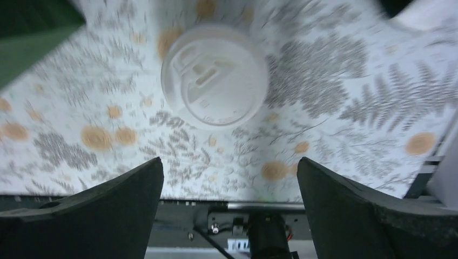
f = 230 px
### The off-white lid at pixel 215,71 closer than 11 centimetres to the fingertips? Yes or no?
Yes

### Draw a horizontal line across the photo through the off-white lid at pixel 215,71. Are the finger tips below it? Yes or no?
Yes

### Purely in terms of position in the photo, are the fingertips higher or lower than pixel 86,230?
Higher

